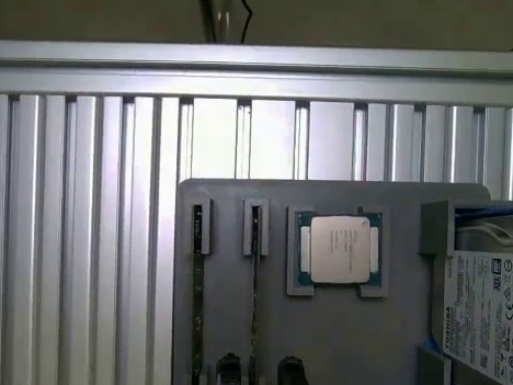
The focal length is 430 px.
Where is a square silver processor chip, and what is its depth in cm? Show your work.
Position in the image: (340, 238)
Endpoints: (340, 216), (340, 283)
Span in the image = 283 - 216 = 67 px
True span ≈ 4.2 cm
Depth = focal length * true span / span in the image = 430 * 4.2 / 67 = 27.0 cm
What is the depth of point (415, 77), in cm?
29.5
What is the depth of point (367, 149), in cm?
29.1
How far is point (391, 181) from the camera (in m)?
0.287
